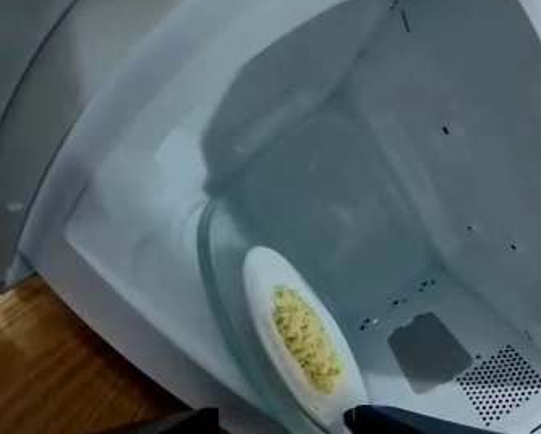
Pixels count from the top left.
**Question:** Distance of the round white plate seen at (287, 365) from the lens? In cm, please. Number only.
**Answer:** 11.5

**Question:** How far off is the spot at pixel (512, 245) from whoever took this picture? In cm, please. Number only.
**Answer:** 15.6

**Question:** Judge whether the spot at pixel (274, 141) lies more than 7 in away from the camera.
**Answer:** yep

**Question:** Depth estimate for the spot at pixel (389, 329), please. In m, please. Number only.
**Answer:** 0.275

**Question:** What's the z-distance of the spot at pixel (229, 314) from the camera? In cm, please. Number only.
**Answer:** 10.9

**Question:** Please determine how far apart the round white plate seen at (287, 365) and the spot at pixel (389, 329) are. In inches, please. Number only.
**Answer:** 9.0

